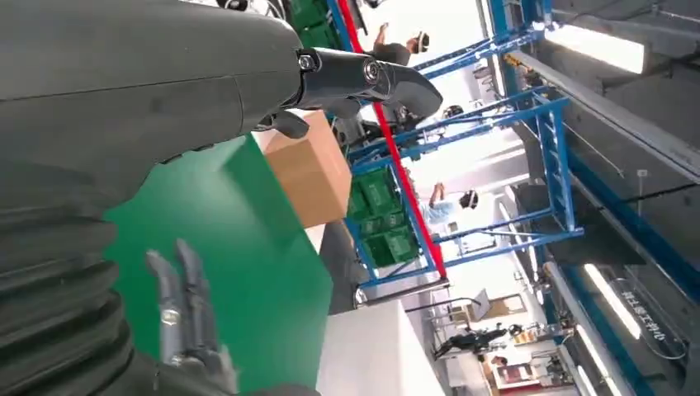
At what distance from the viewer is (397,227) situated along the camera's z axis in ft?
10.045
